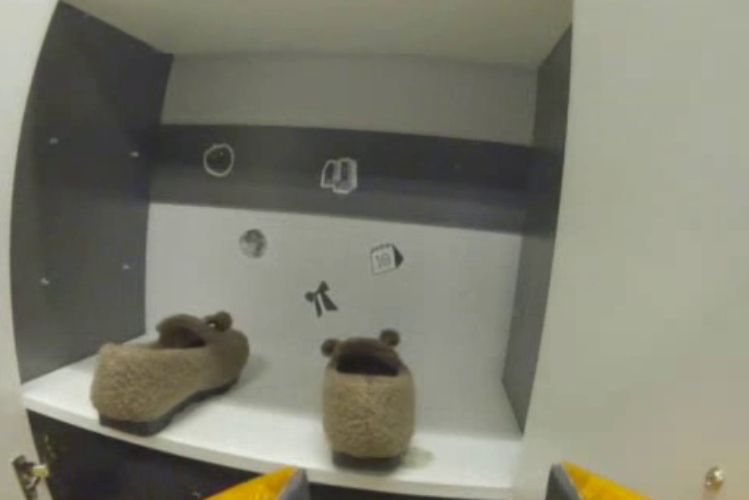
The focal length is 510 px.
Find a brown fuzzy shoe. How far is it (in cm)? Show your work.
Location: (371, 388)
Edges: (323, 396), (414, 394)
Size in the image = sqrt((414 - 323)**2 + (396 - 394)**2) = 91 px
True size ~ 6.8 cm
Depth = focal length * true size / size in the image = 510 * 6.8 / 91 = 38.1 cm
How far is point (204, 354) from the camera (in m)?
0.452
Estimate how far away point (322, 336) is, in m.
0.638
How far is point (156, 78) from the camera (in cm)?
57.3
